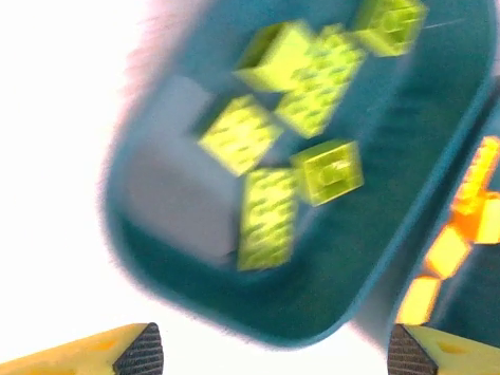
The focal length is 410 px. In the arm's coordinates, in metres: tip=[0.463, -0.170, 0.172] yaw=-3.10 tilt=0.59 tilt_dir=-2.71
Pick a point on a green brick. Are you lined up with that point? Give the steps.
Green brick: at (329, 168)
Spot straight below the gripper: (125, 195)
Gap right in the picture ≈ 0.121 m
Gap up in the picture ≈ 0.006 m
Picture right, in the arm's axes = (cos(yaw), sin(yaw)) = (cos(-3.10), sin(-3.10)) = (-0.999, -0.042)
Picture up, in the arm's axes = (-sin(yaw), cos(yaw)) = (0.042, -0.999)
Move = gap right × picture right + gap up × picture up = 0.121 × (-0.999, -0.042) + 0.006 × (0.042, -0.999) = (-0.121, -0.011) m
Target = tip + move = (0.463, -0.170) + (-0.121, -0.011) = (0.342, -0.181) m
Length of the move = √((-0.121)² + (-0.011)²) = 0.121 m
Lined up (within 0.02 m)? 0.121 ≥ 0.02, so no
